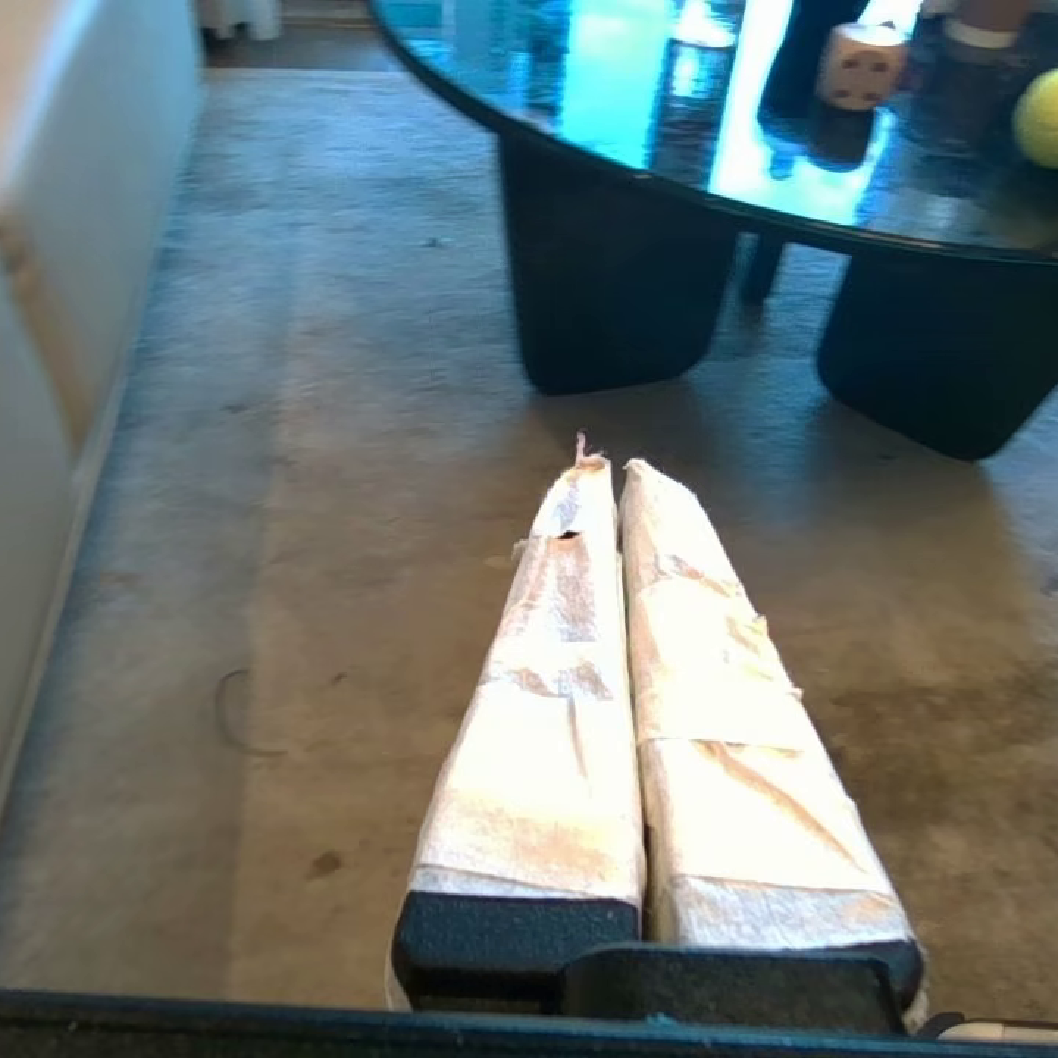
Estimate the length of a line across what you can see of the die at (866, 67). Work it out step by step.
Real size ~ 5.8 cm
Endpoints: (822, 59), (900, 73)
Size in pixels = sqrt((900 - 822)**2 + (73 - 59)**2) = 79 px
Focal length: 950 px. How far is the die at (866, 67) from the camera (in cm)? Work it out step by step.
Depth = focal length * real size / size in pixels = 950 * 5.8 / 79 = 69.7 cm
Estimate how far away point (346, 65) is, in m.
1.721
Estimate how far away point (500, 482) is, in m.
1.040
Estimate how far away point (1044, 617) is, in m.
0.962
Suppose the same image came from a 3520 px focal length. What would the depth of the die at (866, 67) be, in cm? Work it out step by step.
Depth = focal length * real size / size in pixels = 3520 * 5.8 / 79 = 258.4 cm
